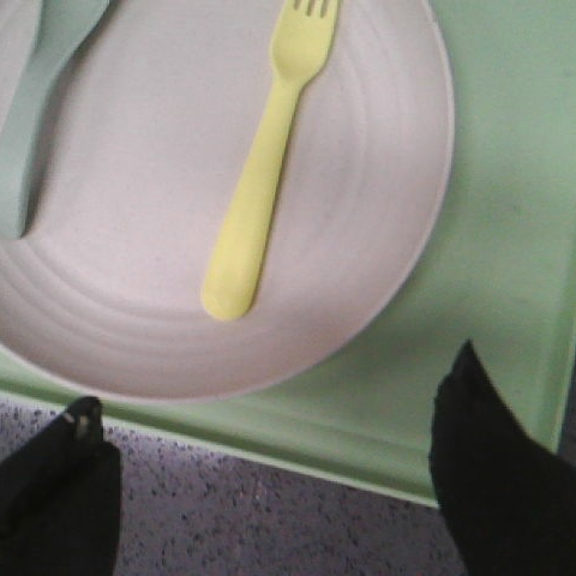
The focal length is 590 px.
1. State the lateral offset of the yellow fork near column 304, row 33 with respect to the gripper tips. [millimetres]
Right by 16 mm.
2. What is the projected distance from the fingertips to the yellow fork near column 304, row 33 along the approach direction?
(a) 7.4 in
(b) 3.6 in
(a)
